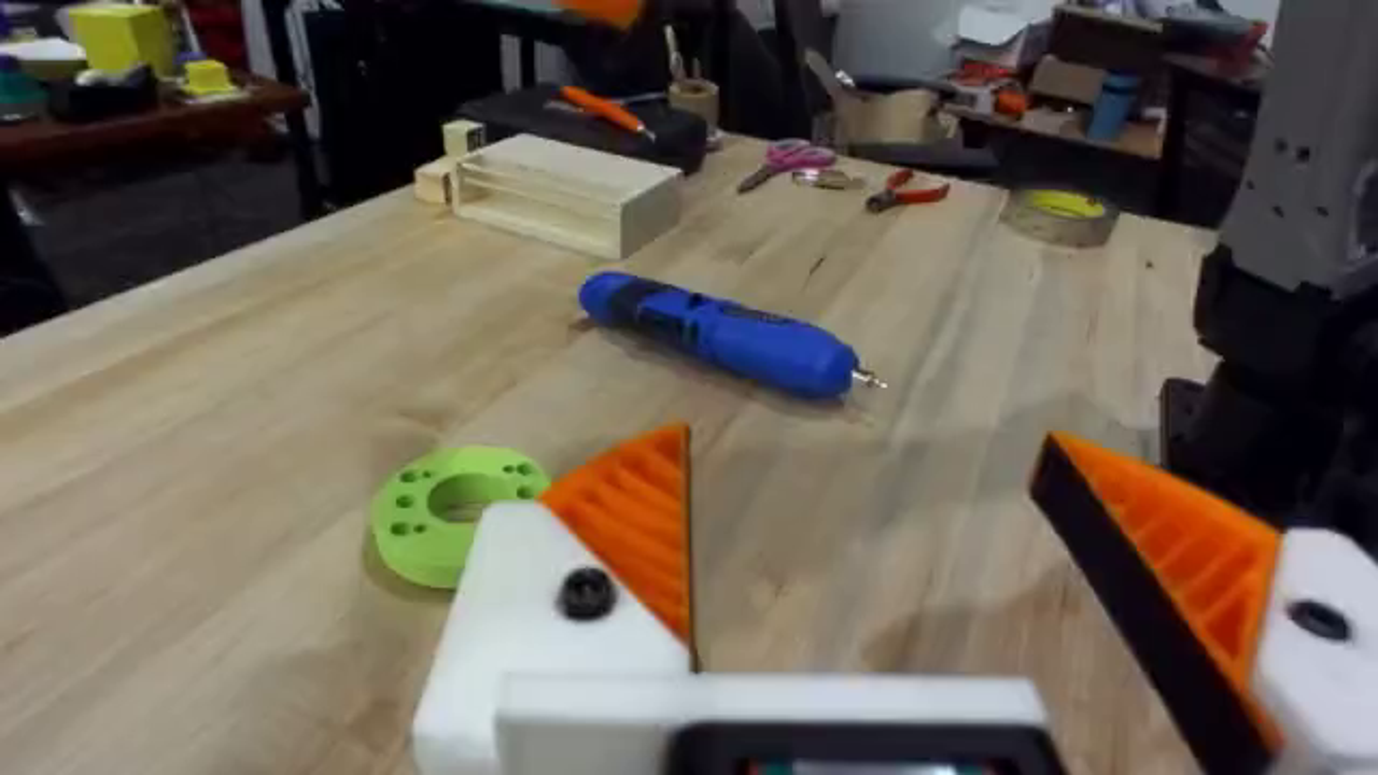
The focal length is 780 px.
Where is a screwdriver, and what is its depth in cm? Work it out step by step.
Location: (763, 345)
Endpoints: (586, 281), (877, 387)
Size in pixels = sqrt((877 - 586)^2 + (387 - 281)^2) = 310 px
Physical size: about 21.8 cm
Depth = focal length * physical size / size in pixels = 780 * 21.8 / 310 = 54.9 cm
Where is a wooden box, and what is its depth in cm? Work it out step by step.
Location: (582, 196)
Endpoints: (457, 171), (676, 221)
Size in pixels = sqrt((676 - 457)^2 + (221 - 171)^2) = 225 px
Physical size: about 20.9 cm
Depth = focal length * physical size / size in pixels = 780 * 20.9 / 225 = 72.5 cm
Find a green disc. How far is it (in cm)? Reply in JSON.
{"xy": [433, 498], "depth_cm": 39.1}
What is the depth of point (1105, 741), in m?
0.32
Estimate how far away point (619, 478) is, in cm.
16.9
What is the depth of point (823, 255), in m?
0.71
